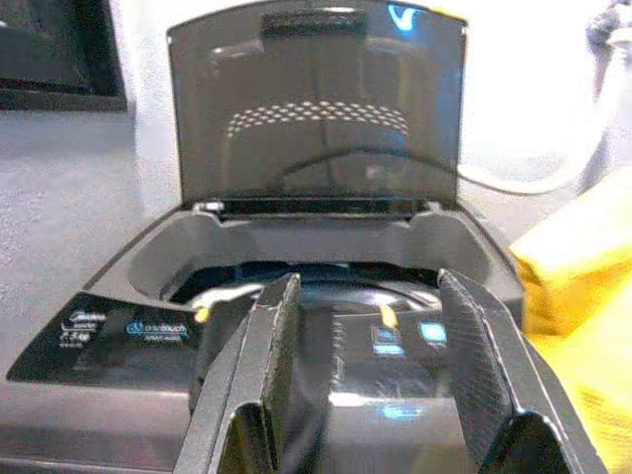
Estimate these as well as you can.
the washing machine at x=115, y=336 observed depth - 0.340 m
